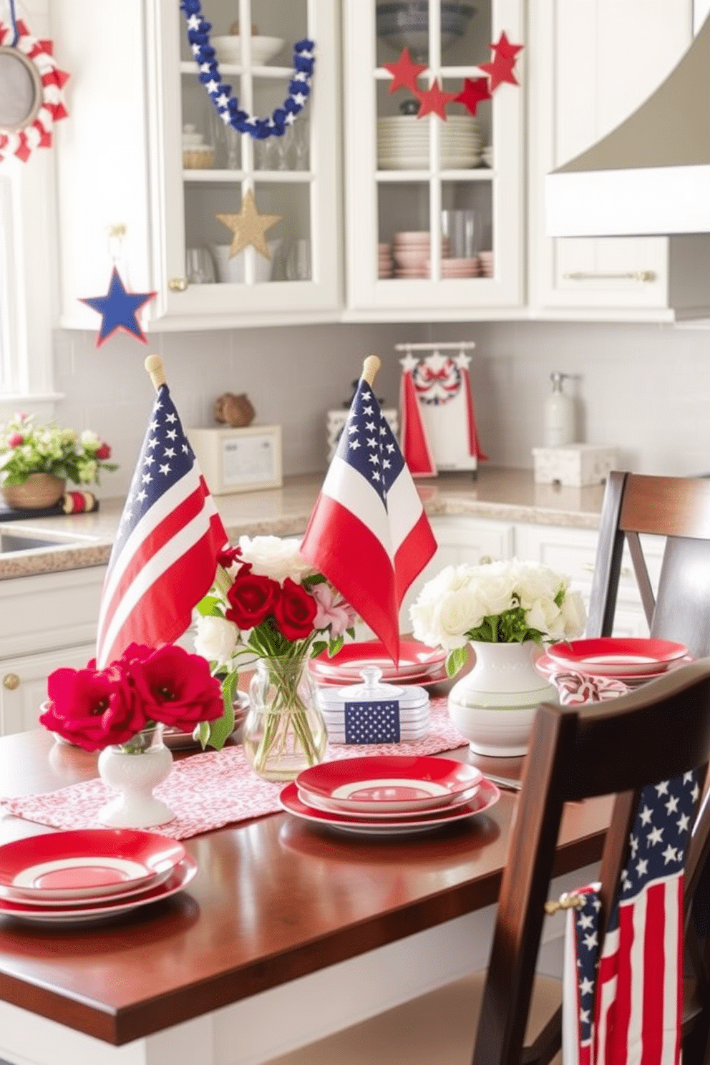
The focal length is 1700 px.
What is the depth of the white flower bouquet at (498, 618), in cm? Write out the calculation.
Edge pixels: (414, 633), (569, 584)
Real span ≈ 21.4 cm
Apparent span = √((569 - 414)² + (633 - 584)²) = 163 px
Depth = focal length · real span / apparent span = 1700 · 21.4 / 163 = 223.2 cm
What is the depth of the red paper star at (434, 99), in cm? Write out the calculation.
Edge pixels: (436, 78), (419, 118)
Real span ≈ 10.9 cm
Apparent span = √((436 - 419)² + (118 - 78)²) = 43 px
Depth = focal length · real span / apparent span = 1700 · 10.9 / 43 = 430.9 cm
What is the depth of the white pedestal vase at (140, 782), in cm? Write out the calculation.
Edge pixels: (142, 730), (142, 828)
Real span ≈ 11.1 cm
Apparent span = 828 - 730 = 98 px
Depth = focal length · real span / apparent span = 1700 · 11.1 / 98 = 192.6 cm
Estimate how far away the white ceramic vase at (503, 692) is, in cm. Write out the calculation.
Edge pixels: (503, 642), (503, 757)
Real span ≈ 15.3 cm
Apparent span = 757 - 642 = 115 px
Depth = focal length · real span / apparent span = 1700 · 15.3 / 115 = 226.2 cm
